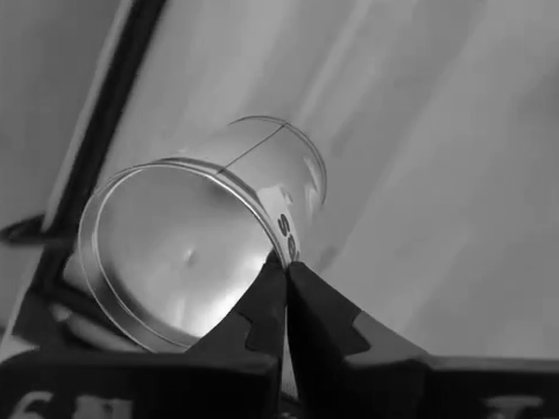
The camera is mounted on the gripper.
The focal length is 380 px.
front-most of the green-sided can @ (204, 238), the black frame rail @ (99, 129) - The green-sided can
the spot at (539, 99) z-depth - 12.8 inches
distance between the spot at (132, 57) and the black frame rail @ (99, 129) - 2.8 inches
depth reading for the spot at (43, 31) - 44.3 inches
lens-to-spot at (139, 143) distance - 13.5 inches
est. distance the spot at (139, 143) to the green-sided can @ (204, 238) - 9.5 inches
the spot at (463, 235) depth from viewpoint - 13.9 inches
